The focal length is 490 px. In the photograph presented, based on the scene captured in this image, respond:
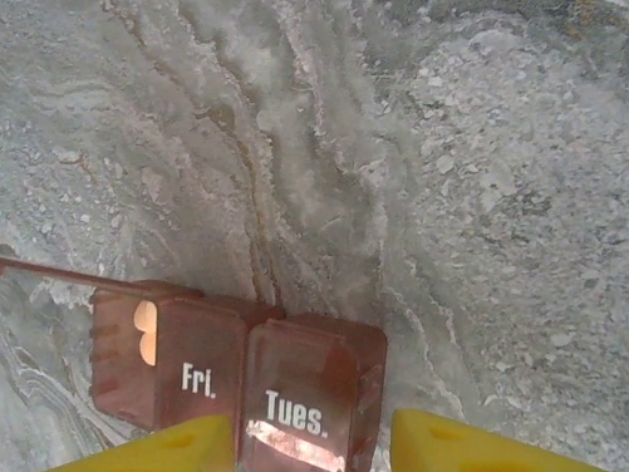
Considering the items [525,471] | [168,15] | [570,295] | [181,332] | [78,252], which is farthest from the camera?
[78,252]

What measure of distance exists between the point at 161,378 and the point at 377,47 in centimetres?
10.1

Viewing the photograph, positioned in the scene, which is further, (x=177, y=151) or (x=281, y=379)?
(x=177, y=151)

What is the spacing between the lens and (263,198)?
13.8 centimetres

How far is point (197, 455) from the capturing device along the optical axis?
72mm

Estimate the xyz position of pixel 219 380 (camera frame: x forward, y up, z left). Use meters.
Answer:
(0.119, -0.036, 0.023)

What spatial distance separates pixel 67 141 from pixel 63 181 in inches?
0.58

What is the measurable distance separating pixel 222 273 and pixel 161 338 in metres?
0.027

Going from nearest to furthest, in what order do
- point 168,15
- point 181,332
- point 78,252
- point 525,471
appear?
point 525,471 → point 181,332 → point 168,15 → point 78,252

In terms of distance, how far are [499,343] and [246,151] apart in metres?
0.083

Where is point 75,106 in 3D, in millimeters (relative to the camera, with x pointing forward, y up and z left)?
(172, 46, 84)

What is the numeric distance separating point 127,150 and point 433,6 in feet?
0.341

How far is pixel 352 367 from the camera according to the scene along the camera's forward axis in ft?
0.336

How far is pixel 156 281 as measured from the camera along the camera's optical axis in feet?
0.509

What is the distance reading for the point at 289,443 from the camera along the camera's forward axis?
4.34 inches

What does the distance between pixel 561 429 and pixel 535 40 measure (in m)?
0.083

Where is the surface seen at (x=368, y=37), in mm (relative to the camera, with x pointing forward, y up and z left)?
(121, 49, -13)

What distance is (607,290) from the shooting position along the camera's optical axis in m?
0.100

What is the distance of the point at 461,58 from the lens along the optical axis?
111mm

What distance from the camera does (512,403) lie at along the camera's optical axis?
109mm

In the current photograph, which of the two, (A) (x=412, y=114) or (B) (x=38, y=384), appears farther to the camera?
(B) (x=38, y=384)

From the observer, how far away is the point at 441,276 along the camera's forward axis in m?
0.116

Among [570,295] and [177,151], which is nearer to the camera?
[570,295]
